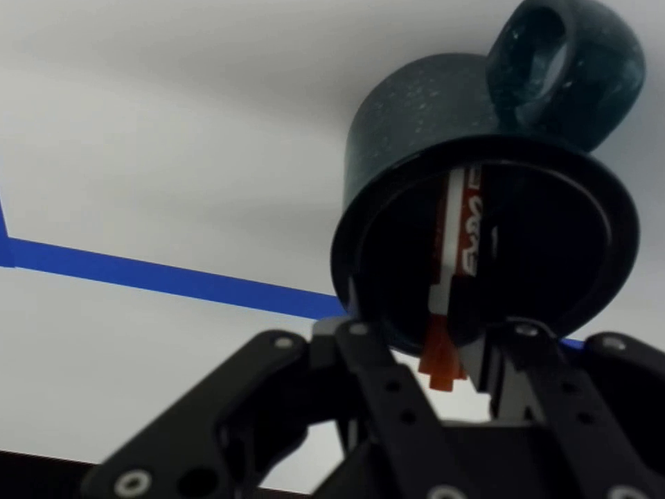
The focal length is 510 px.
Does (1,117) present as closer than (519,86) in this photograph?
No

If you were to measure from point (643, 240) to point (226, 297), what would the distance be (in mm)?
242

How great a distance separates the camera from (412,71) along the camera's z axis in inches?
8.52

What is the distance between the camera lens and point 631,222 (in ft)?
0.546

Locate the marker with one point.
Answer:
[440, 339]

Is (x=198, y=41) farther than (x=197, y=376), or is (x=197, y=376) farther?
(x=197, y=376)

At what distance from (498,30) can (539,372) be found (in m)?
0.163

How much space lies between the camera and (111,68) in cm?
22.9

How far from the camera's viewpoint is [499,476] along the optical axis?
84 mm

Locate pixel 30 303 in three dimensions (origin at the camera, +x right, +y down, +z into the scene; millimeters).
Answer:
(-199, 35, 329)

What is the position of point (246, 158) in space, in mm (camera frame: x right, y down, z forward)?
(-44, -46, 257)

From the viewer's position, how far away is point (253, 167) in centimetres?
25.9

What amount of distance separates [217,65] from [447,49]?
10.1 cm

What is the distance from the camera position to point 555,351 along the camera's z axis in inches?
4.76

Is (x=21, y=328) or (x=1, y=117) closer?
(x=1, y=117)

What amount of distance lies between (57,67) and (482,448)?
0.780 ft

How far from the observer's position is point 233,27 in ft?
0.708

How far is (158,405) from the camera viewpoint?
398 millimetres
